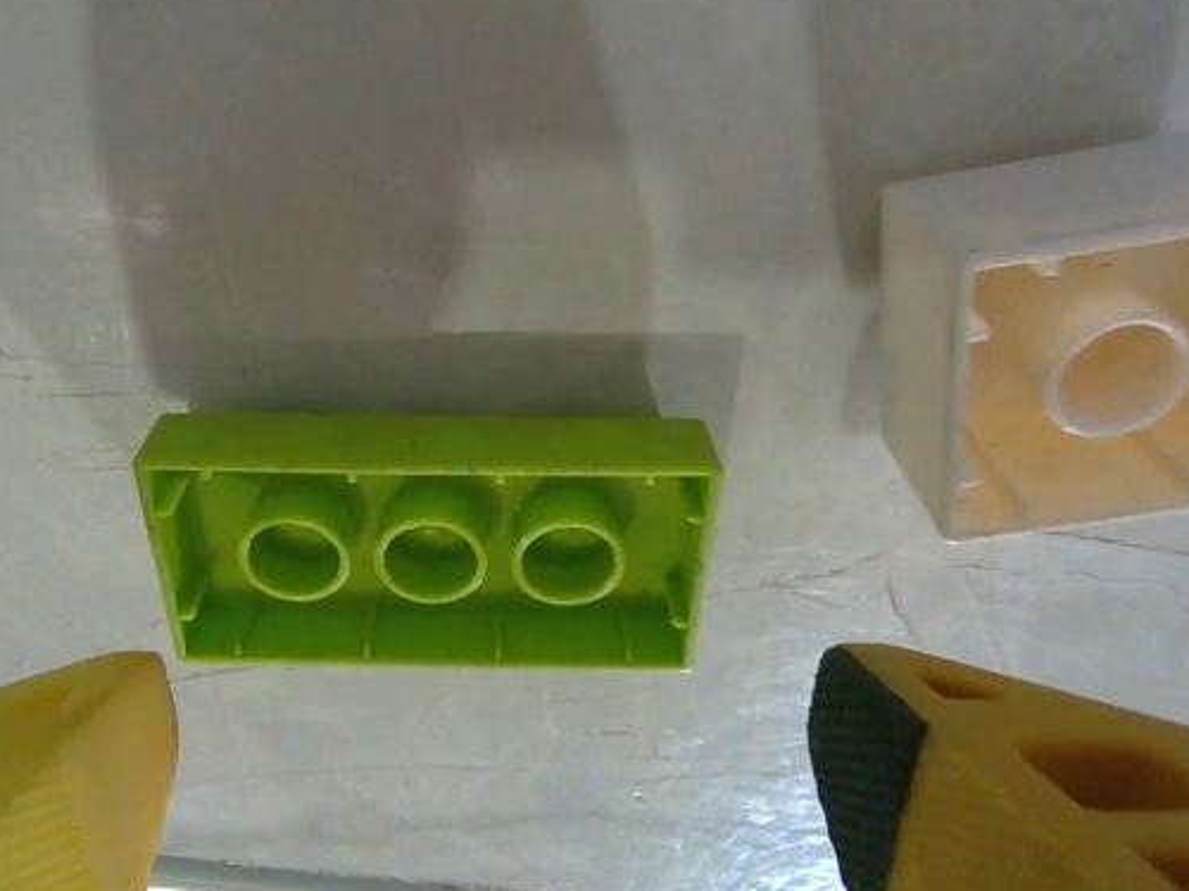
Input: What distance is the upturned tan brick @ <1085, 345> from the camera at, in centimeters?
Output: 8.4 cm
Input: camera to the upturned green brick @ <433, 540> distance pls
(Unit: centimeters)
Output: 11.3 cm
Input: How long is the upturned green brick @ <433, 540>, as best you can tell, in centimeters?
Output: 6.3 cm
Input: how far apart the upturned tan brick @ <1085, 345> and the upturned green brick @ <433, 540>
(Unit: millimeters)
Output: 71 mm
